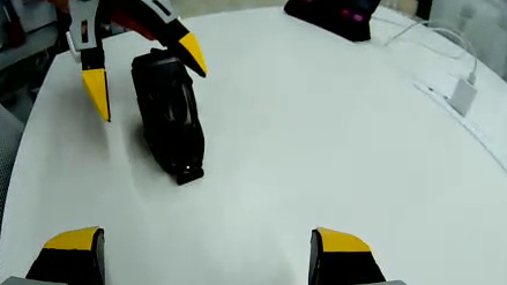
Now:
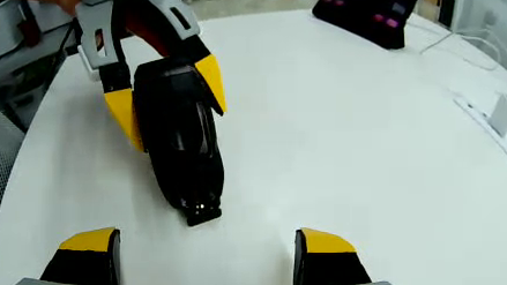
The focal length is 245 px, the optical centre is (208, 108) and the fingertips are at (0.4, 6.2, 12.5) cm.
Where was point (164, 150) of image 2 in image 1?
[157, 120]
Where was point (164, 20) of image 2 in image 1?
[148, 9]
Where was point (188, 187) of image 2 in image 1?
[179, 151]
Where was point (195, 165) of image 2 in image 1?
[182, 133]
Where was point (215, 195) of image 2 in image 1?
[200, 159]
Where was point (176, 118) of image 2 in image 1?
[168, 95]
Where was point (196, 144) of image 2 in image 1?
[183, 117]
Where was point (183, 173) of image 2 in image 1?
[174, 140]
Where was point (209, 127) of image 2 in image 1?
[192, 104]
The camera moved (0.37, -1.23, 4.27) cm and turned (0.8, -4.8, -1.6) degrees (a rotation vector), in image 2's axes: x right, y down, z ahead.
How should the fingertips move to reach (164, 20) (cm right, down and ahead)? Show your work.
Same point in image 1: (148, 9)
Lens distortion: too large to triangulate
Depth by eye: about 19.7 cm
Right of the camera: about -3.7 cm
Down from the camera: about -7.6 cm
Offset = (right, down, depth) - fingertips = (-3.7, -7.6, 19.7) - (0.4, 6.2, 12.5) = (-4.1, -13.8, 7.2) cm
Between the fingers? no
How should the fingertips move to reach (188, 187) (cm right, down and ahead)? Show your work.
Same point in image 1: (179, 151)
Lens distortion: too large to triangulate
Depth by eye: about 15.1 cm
Right of the camera = (x - centre x) * depth / focal length = (188 - 208) * 15.1 / 245 = -1.2 cm
Down from the camera = (y - centre y) * depth / focal length = (187 - 108) * 15.1 / 245 = 4.9 cm
Offset = (right, down, depth) - fingertips = (-1.2, 4.9, 15.1) - (0.4, 6.2, 12.5) = (-1.6, -1.3, 2.6) cm
Between the fingers? no
